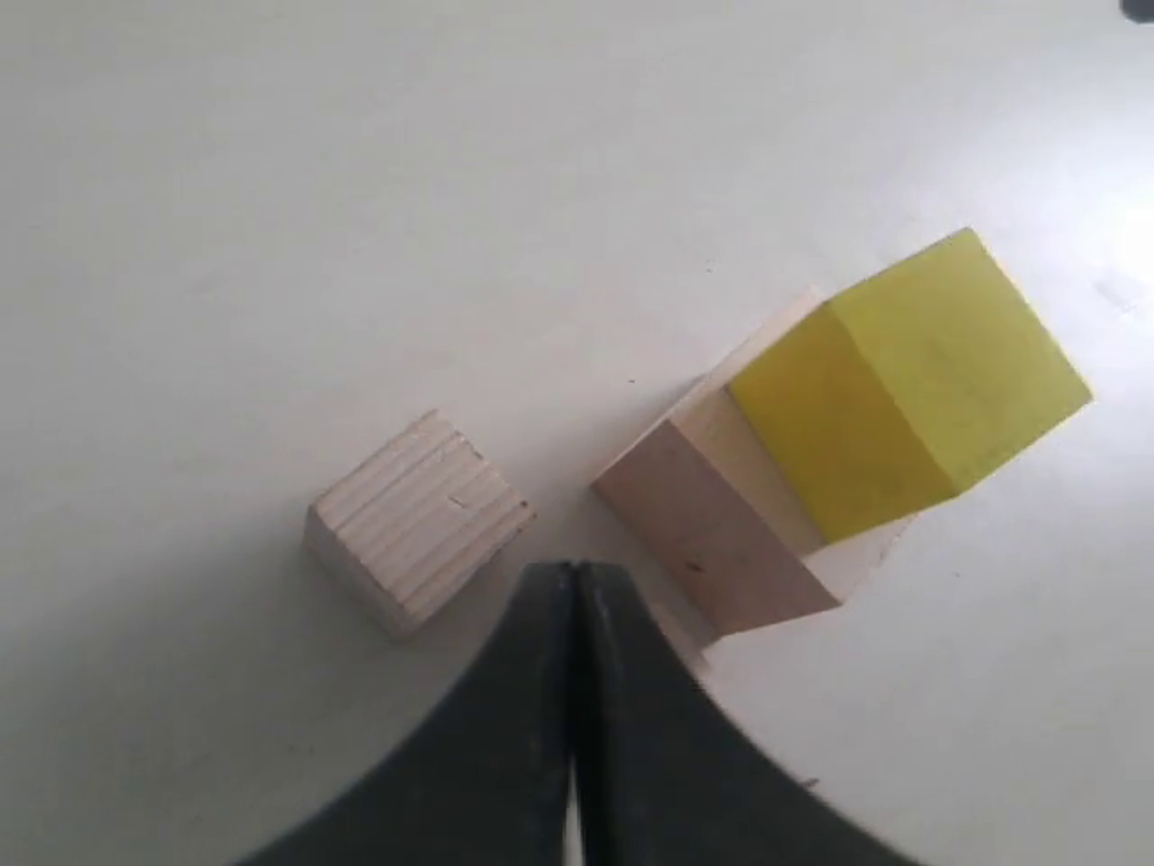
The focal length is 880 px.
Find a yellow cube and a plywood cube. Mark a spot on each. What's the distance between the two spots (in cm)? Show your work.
Yellow cube: at (927, 374), depth ~ 22.8 cm
Plywood cube: at (406, 527), depth ~ 26.5 cm
Difference in the image plane ~ 14.7 cm
Depth difference = 26.5 - 22.8 = 3.7 cm
Total distance = sqrt(difference in the image plane**2 + depth difference**2) = sqrt(14.7**2 + 3.7**2) = 15.2 cm
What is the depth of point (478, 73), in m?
0.400
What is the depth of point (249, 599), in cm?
29.1
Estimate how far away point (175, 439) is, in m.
0.303
